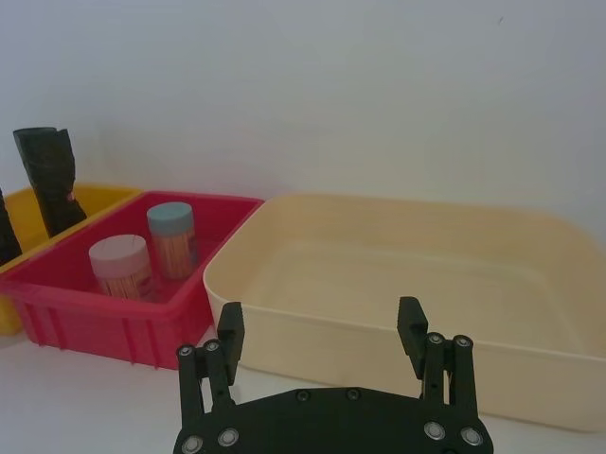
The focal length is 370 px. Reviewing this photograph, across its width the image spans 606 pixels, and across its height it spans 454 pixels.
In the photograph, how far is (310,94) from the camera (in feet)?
1.523

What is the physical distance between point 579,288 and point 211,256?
373mm

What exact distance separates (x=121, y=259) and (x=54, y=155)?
0.189 metres

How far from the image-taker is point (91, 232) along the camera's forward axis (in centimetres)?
41.9

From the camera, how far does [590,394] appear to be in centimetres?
24.9

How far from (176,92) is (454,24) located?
14.13 inches

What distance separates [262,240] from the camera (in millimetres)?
452

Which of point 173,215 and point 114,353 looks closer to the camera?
point 114,353

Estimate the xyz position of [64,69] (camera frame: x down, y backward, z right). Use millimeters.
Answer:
(-229, -533, -348)

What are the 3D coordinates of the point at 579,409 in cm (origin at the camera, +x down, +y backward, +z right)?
(12.8, -25.9, 19.3)

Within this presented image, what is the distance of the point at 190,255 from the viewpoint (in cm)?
43.5

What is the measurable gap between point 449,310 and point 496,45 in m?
0.283

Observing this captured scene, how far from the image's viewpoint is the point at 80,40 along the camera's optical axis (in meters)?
0.508

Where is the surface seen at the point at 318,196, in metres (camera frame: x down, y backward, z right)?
(-0.040, -0.489, 0.018)

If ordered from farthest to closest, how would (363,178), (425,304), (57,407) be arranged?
(363,178) > (425,304) > (57,407)

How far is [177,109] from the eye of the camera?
524mm

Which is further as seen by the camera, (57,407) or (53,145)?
(53,145)

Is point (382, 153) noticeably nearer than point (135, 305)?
No

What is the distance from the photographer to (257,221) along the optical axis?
17.21 inches

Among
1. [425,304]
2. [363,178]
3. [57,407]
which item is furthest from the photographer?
[363,178]

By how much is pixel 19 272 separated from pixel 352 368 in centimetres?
30.7

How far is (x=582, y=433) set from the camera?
10.81 inches

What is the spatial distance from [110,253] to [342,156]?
0.296 metres
